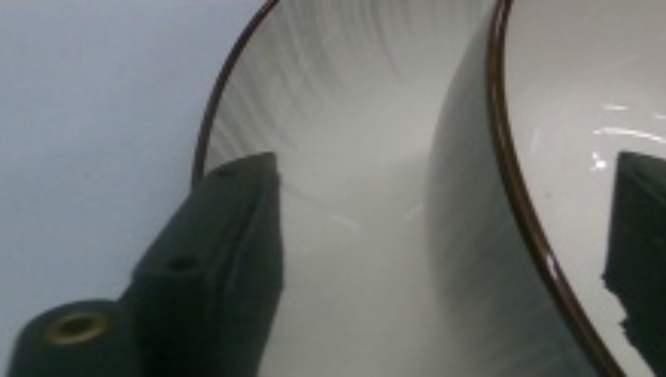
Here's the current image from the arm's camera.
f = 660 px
Need depth of point (357, 241) from the camera.
5.9 inches

Need depth of the matching white plate near (348, 101) from the camera.
6.1 inches

Need depth of point (512, 186) from the camera.
3.0 inches

